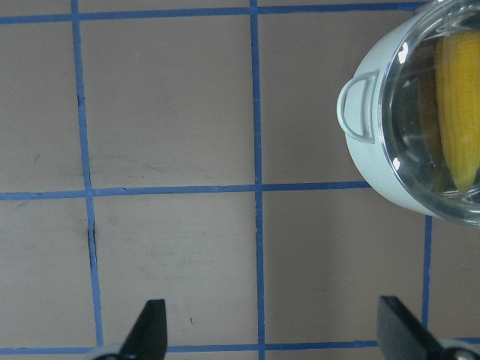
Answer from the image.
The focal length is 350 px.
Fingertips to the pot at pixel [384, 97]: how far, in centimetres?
26.9

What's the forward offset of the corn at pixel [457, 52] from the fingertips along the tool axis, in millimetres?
237

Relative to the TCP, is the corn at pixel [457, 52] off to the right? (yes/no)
Yes.

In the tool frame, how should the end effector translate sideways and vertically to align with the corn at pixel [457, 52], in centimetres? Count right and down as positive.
(22.4, -17.5)

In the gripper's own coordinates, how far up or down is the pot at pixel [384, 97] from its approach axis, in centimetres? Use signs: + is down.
-12.2

